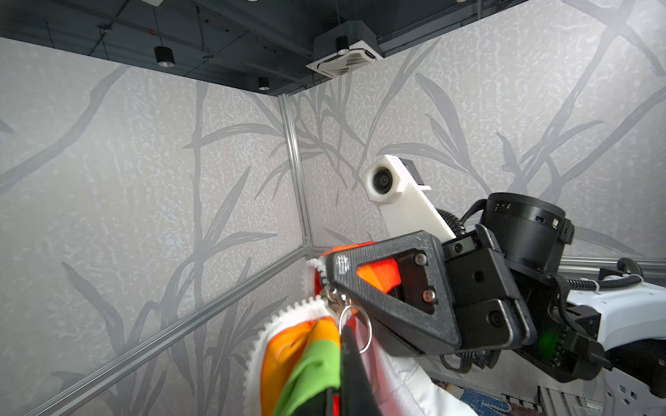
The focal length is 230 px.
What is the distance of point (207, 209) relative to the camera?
2.098 feet

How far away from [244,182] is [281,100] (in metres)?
0.34

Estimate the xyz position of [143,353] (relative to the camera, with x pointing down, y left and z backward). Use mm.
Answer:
(291, 401, -497)

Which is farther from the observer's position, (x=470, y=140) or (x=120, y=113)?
(x=470, y=140)

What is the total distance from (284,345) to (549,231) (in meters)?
0.20

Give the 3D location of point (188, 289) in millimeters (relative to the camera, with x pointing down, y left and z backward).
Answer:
(194, 362, -589)

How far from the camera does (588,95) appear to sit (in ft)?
1.65

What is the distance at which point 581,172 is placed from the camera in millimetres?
531

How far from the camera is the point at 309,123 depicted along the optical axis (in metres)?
0.88

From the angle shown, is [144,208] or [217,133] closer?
[144,208]

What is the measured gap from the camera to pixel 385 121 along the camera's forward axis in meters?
0.73

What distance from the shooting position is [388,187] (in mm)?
200

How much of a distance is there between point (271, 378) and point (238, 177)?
0.71 m

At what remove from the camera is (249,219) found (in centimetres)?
75.5

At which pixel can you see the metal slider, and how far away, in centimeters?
(332, 295), 11.3 centimeters

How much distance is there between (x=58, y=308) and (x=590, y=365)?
2.360 feet

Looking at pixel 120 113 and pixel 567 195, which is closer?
pixel 120 113

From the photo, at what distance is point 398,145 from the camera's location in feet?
2.39
